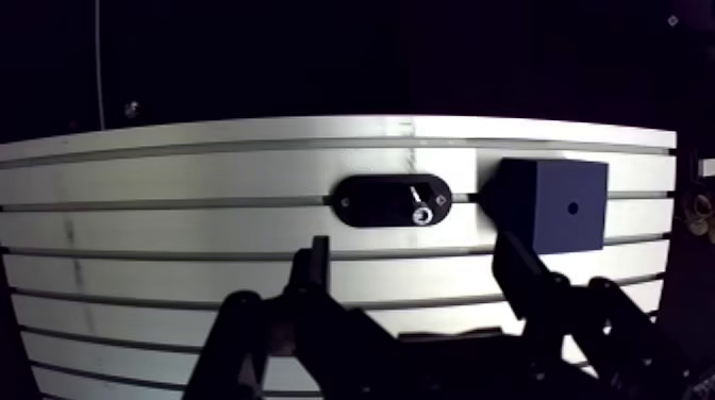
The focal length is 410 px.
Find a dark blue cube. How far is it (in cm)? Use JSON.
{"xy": [552, 204], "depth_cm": 29.2}
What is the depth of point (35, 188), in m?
0.349
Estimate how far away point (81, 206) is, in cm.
35.9
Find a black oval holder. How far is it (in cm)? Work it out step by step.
Location: (392, 200)
Endpoints: (329, 201), (452, 201)
Span in pixels = 452 − 329 = 123 px
Physical span ≈ 10.8 cm
Distance from the camera = focal length × physical span / span in pixels = 410 × 10.8 / 123 = 36.0 cm
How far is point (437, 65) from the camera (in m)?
0.347
